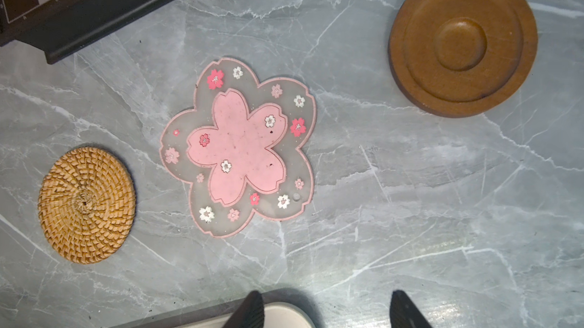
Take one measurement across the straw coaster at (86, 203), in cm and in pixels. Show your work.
Real span ≈ 10.8 cm
Opposite edges: (72, 261), (100, 149)
Apparent span = sqrt((100 - 72)^2 + (261 - 149)^2) = 115 px
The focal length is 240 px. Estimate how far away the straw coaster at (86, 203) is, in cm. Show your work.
Distance from the camera = focal length * real span / apparent span = 240 * 10.8 / 115 = 22.5 cm
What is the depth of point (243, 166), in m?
0.219
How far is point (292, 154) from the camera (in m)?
0.214
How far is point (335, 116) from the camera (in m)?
0.212
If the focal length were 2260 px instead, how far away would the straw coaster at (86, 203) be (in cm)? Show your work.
Distance from the camera = focal length * real span / apparent span = 2260 * 10.8 / 115 = 212.2 cm
